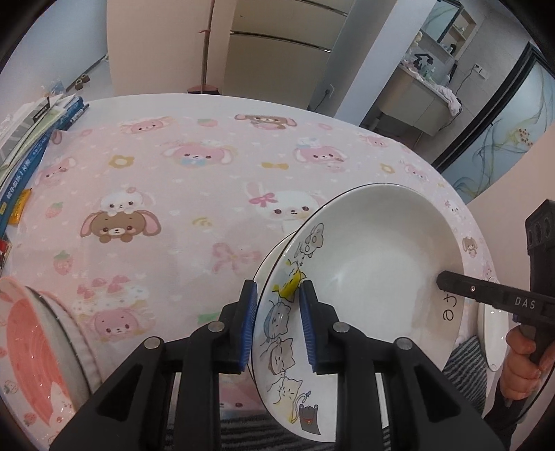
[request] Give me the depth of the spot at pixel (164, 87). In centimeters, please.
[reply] Its depth is about 113.1 centimeters.
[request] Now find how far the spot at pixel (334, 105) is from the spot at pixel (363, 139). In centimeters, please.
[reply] It's about 115.7 centimeters.
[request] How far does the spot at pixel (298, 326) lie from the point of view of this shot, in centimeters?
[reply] Around 12.2 centimeters.
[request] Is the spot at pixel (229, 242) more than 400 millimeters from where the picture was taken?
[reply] no
